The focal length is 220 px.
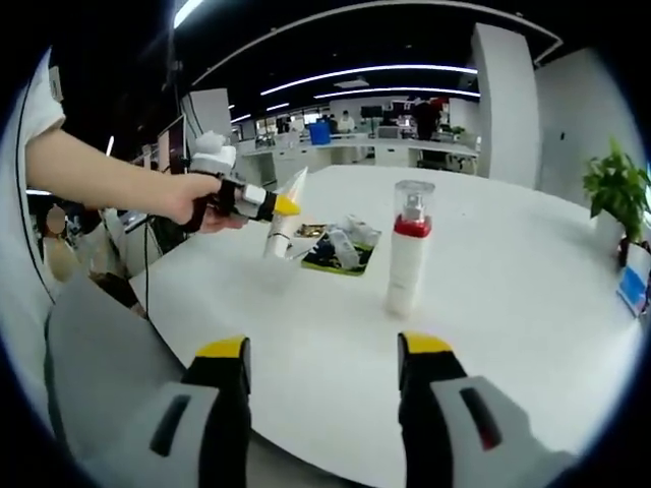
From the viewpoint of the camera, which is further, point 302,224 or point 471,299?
point 302,224

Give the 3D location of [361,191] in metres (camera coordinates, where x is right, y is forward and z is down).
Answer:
(0.131, 0.719, -0.178)

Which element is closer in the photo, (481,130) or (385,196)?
(385,196)

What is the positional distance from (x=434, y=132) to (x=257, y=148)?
309.8 cm

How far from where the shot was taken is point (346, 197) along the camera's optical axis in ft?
2.204

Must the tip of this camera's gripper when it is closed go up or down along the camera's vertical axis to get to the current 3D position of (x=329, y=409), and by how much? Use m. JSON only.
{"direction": "down", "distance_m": 0.108}

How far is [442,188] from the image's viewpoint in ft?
2.236

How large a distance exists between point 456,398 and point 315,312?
0.248m

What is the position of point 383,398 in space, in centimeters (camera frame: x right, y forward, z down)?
(6.0, 16.4, 15.4)

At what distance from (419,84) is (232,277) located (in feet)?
20.235

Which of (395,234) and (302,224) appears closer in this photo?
(395,234)

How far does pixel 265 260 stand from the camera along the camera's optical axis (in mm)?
407

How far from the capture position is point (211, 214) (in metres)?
0.286

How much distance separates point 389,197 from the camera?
639mm

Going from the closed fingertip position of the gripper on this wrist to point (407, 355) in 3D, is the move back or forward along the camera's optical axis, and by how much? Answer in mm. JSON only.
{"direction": "back", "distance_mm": 49}

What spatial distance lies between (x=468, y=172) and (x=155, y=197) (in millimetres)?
4082

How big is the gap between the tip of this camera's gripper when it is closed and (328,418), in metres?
0.116

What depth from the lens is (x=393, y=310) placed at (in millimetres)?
257

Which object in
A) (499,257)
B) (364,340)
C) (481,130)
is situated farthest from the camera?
(481,130)

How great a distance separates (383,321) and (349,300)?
6.1 centimetres

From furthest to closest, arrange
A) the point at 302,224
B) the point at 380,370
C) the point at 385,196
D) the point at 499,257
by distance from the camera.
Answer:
the point at 385,196, the point at 302,224, the point at 499,257, the point at 380,370

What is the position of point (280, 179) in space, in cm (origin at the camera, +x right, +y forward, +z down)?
(-65.1, 304.7, -94.7)

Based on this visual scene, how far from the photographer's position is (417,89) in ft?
13.722

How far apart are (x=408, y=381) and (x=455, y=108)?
20.379 ft

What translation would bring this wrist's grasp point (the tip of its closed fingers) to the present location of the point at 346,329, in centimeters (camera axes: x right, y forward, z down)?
(1.7, 12.2, 5.3)

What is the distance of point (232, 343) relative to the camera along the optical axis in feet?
0.308

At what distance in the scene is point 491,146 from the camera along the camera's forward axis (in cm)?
169.5
